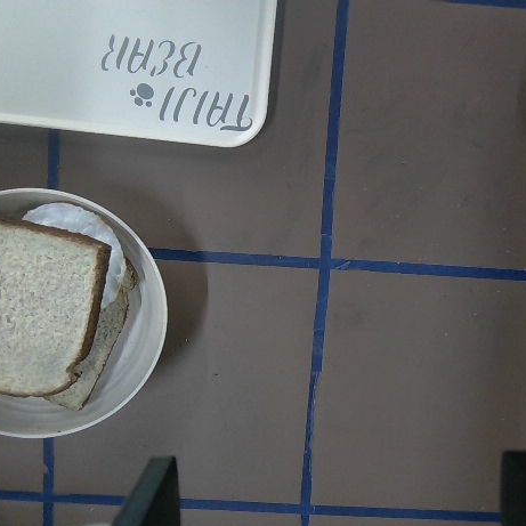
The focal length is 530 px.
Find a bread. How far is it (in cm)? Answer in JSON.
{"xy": [32, 278], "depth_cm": 42.7}
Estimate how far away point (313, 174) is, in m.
0.47
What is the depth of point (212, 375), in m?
0.49
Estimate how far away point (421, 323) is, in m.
0.49
